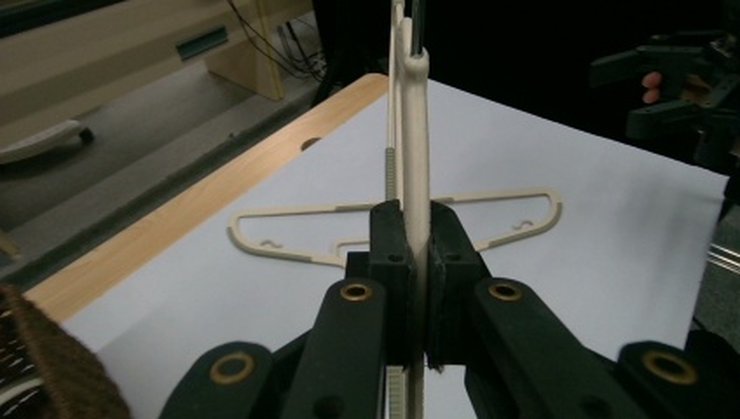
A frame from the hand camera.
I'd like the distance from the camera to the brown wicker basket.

0.232 m

